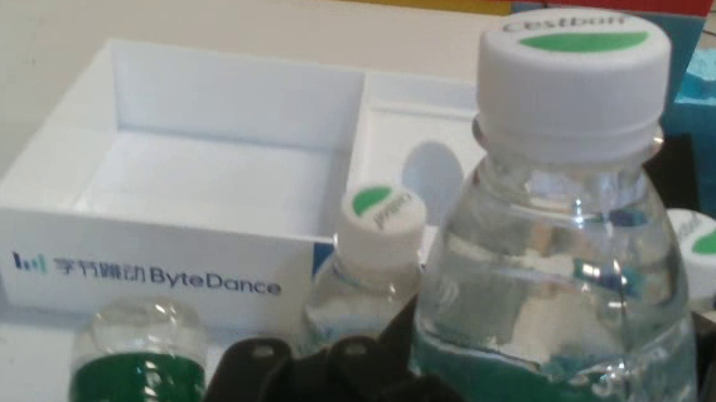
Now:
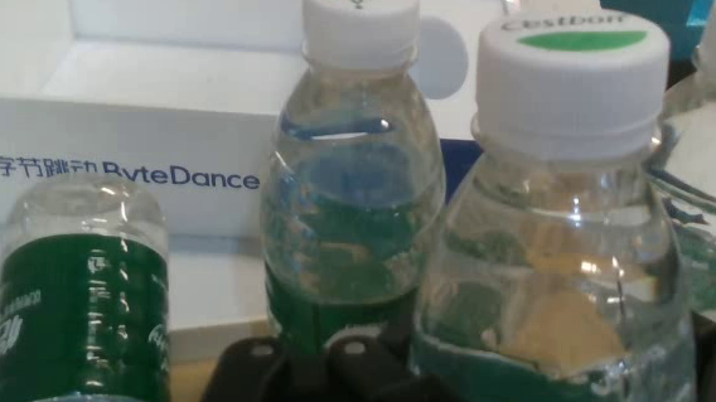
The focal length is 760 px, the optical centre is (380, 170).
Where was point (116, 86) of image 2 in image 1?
[154, 178]
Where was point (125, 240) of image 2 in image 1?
[173, 356]
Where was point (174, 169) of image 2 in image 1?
[209, 276]
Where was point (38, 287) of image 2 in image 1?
[107, 398]
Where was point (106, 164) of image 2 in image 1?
[153, 269]
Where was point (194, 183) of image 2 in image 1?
[226, 287]
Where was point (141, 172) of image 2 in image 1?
[182, 276]
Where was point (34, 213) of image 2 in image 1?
[102, 332]
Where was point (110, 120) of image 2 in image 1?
[159, 236]
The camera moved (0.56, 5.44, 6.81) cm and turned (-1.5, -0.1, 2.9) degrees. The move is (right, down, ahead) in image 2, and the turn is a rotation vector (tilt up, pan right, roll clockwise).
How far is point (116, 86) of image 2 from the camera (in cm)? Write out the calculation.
Match in image 1: (154, 178)
Lens distortion: small
Without the rotation = (154, 178) rotated by (1.5, 0.1, -2.9) degrees = (156, 169)
Shift in y = 169 - 86 = 83 px
Pixels from centre = 169 - 170 = -1 px
Depth = (focal length × move down - pixels from centre × move ahead) / shift = (760 × 5.44 - (-1) × 6.81) / 83 = (4134.4 - (-6.81)) / 83 = 4141.21 / 83 = 49.9 cm
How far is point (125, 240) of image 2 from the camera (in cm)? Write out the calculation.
Match in image 1: (173, 356)
Lens distortion: small
Without the rotation = (173, 356) rotated by (1.5, 0.1, -2.9) degrees = (185, 345)
Shift in y = 345 - 240 = 105 px
Pixels from centre = 345 - 170 = 175 px
Depth = (focal length × move down - pixels from centre × move ahead) / shift = (760 × 5.44 - 175 × 6.81) / 105 = (4134.4 - 1191.75) / 105 = 2942.65 / 105 = 28.0 cm
